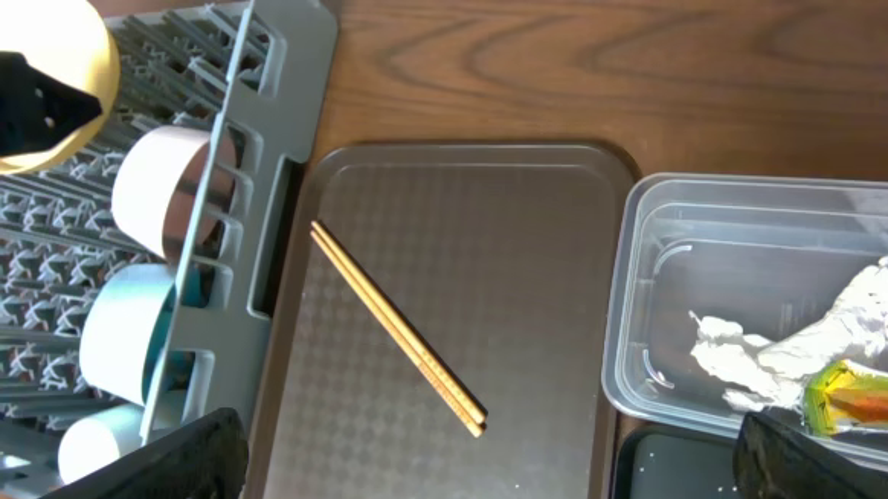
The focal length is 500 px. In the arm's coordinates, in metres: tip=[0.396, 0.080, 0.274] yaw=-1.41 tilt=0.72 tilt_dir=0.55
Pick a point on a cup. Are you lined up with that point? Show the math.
Cup: pixel (160, 170)
Spot straight below the gripper: (608, 408)
Offset right in the image: about -0.306 m
Offset up in the image: about 0.168 m
Image right, in the arm's axes = (cos(yaw), sin(yaw)) = (cos(-1.41), sin(-1.41)) = (0.160, -0.987)
Image up, in the arm's axes = (-sin(yaw), cos(yaw)) = (0.987, 0.160)
Move = offset right * image right + offset up * image up = -0.306 * (0.160, -0.987) + 0.168 * (0.987, 0.160) = (0.117, 0.329) m
Target = tip + move = (0.396, 0.080) + (0.117, 0.329) = (0.513, 0.409) m
Length of the move = sqrt(0.117^2 + 0.329^2) = 0.349 m
Lined up (within 0.02 m)? 0.349 >= 0.02, so no
